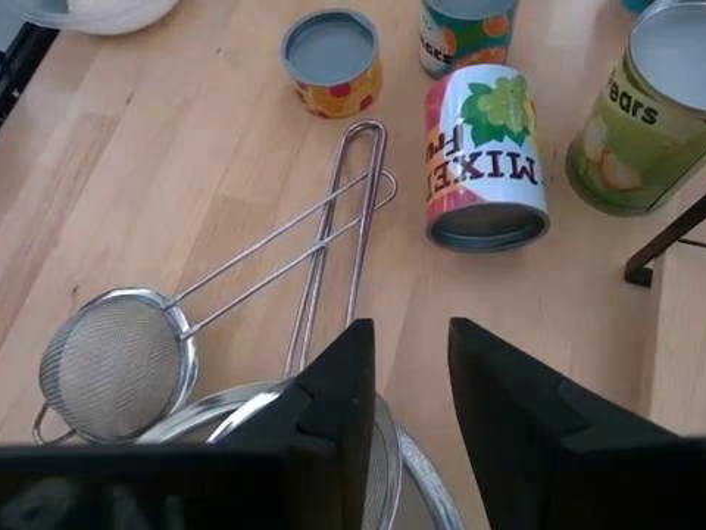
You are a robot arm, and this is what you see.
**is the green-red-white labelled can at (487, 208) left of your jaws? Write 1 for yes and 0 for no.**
0

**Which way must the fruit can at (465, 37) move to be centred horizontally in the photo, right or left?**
left

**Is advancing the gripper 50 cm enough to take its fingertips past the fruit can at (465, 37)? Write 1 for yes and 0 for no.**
1

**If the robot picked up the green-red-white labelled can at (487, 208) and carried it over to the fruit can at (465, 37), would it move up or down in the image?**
up

